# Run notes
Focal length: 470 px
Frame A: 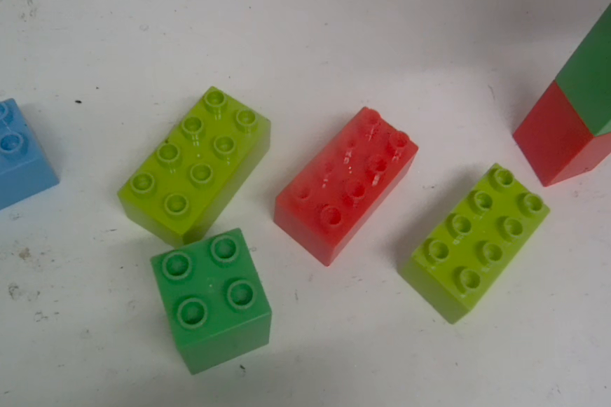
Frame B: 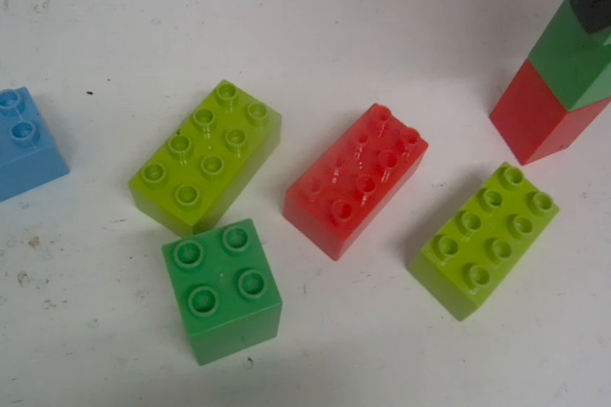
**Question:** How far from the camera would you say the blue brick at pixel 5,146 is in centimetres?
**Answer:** 18.3 centimeters

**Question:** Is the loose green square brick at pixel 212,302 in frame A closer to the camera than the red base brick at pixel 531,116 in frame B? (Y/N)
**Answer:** Y

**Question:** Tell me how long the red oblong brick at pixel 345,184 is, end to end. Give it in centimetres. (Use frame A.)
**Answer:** 6.6 centimeters

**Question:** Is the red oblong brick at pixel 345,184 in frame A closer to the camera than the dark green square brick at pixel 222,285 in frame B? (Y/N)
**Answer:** N

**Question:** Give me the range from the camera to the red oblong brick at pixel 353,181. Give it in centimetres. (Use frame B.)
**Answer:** 20.0 centimeters

